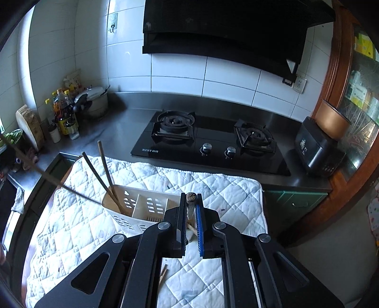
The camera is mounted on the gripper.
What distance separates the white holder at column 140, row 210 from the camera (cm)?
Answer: 29.5 centimeters from the camera.
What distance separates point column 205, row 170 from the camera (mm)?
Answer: Roughly 563 millimeters from the viewpoint.
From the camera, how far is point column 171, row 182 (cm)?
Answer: I'd say 47.5 centimeters.
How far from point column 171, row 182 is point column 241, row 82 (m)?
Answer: The distance is about 0.722 meters.
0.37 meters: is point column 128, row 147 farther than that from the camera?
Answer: Yes
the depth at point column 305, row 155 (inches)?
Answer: Around 23.4 inches.
